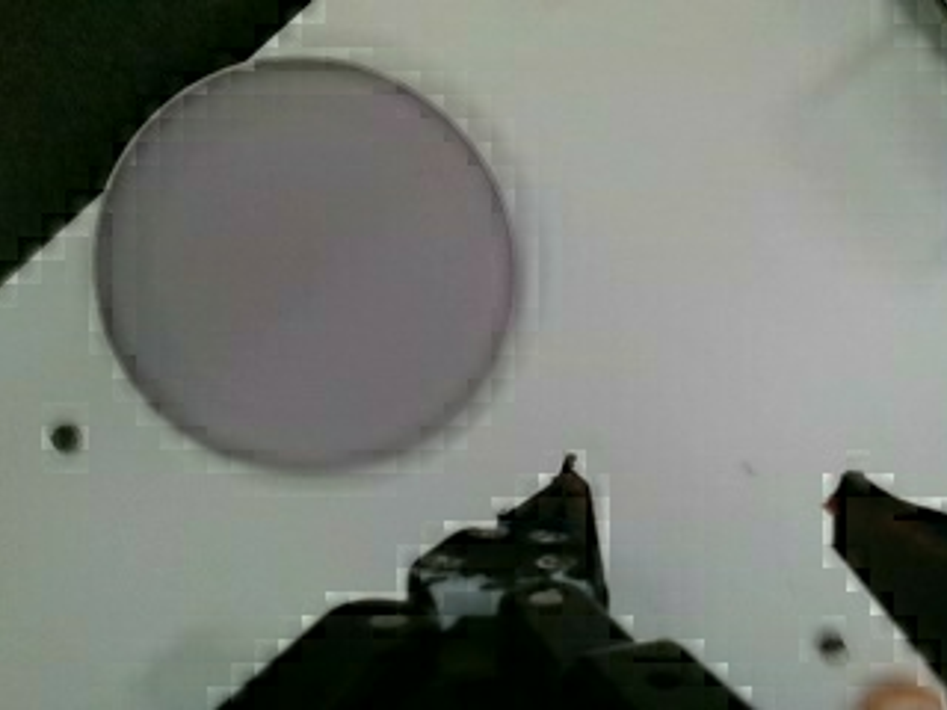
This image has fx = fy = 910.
To fit around the round lilac plate @ (303, 258), the fingers should spread 230 millimeters.
From the lens, the round lilac plate @ (303, 258) is about 500 millimeters away.
